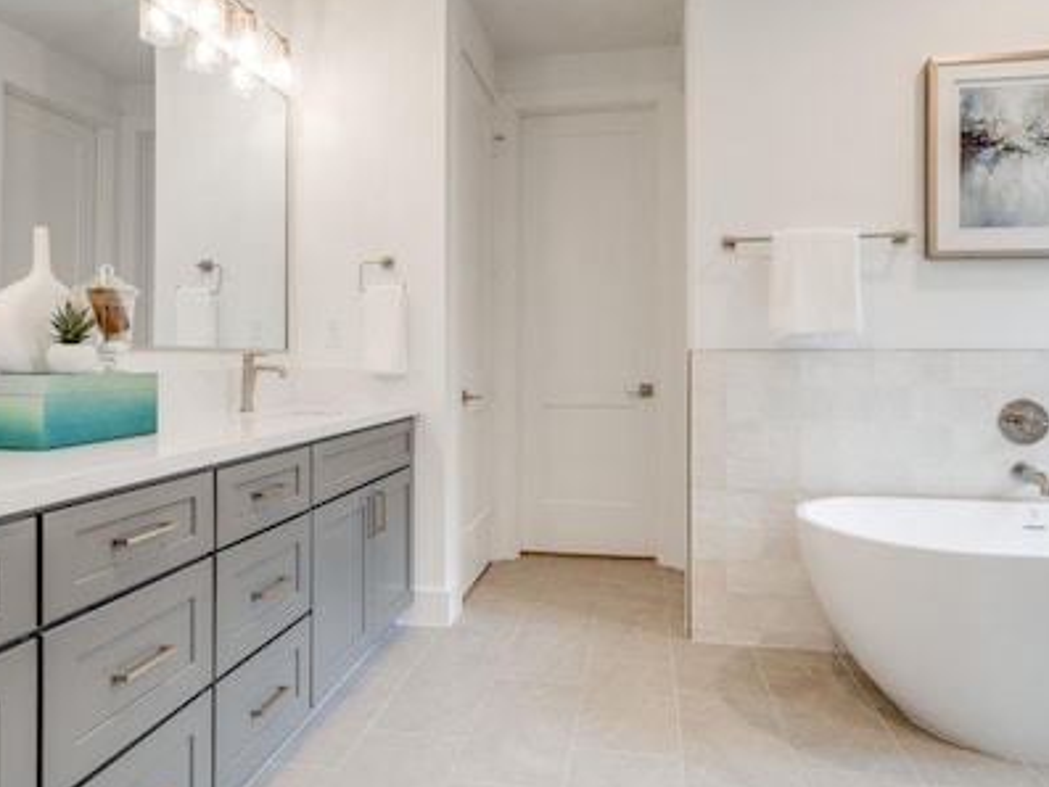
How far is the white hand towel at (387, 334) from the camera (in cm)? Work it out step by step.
Endpoints: (382, 283), (385, 376)
Actual size ≈ 33.7 cm
Apparent size = √((385 − 382)² + (376 − 283)²) = 93 px
Focal length ≈ 720 px
Depth = focal length × actual size ÷ apparent size = 720 × 33.7 ÷ 93 = 260.9 cm
